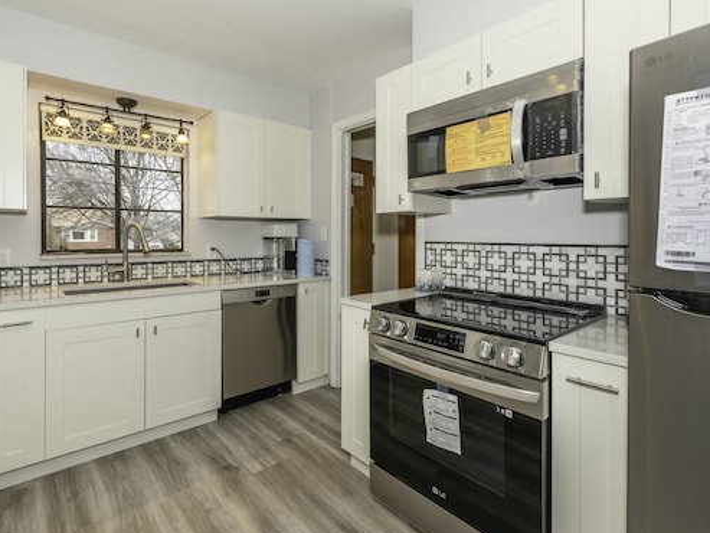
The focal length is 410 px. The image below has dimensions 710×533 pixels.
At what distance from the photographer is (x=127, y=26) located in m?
2.52

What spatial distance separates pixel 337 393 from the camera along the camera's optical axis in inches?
134

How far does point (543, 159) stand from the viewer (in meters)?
1.69

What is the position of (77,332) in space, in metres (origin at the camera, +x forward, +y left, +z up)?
(2.11, 1.52, -0.36)

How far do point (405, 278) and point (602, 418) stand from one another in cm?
386

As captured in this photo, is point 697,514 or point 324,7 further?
point 324,7

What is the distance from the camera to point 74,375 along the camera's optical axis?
2.11m

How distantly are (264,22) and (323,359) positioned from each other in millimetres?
2529

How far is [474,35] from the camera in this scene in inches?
84.6

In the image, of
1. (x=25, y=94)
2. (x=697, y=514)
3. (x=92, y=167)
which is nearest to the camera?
(x=697, y=514)

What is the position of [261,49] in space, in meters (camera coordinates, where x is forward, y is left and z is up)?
(2.94, 0.69, 1.57)

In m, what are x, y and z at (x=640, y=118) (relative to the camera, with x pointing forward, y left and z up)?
(1.17, -0.75, 0.39)

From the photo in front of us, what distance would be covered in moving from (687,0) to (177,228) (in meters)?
3.15

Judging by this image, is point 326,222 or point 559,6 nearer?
point 559,6

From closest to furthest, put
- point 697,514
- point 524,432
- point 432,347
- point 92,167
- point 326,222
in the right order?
point 697,514 < point 524,432 < point 432,347 < point 92,167 < point 326,222

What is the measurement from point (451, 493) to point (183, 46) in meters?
3.14

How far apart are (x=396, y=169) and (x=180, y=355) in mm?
1771

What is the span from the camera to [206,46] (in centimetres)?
285

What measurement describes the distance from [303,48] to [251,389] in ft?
8.23

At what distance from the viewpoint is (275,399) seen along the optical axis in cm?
319

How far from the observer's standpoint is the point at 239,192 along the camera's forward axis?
318cm

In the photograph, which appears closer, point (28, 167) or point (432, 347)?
point (432, 347)

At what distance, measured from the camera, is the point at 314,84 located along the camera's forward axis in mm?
3612
